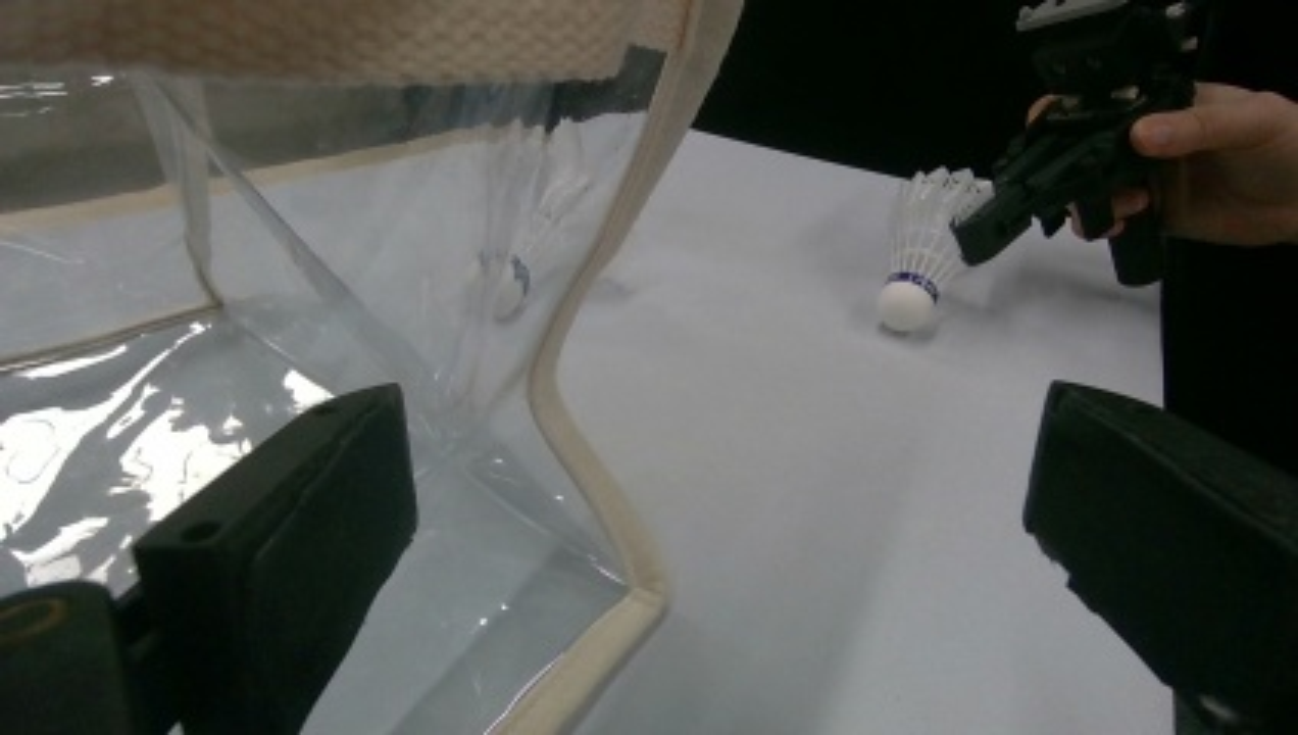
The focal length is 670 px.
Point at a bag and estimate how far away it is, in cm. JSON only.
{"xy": [197, 194], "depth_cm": 25.9}
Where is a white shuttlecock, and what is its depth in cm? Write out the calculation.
Pixel: (938, 194)
Edges: (892, 235), (964, 262)
Span in the image = sqrt((964 - 892)**2 + (262 - 235)**2) = 77 px
True span ~ 3.7 cm
Depth = focal length * true span / span in the image = 670 * 3.7 / 77 = 32.2 cm
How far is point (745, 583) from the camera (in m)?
0.186
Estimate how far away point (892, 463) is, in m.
0.239
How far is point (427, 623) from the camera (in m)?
0.166
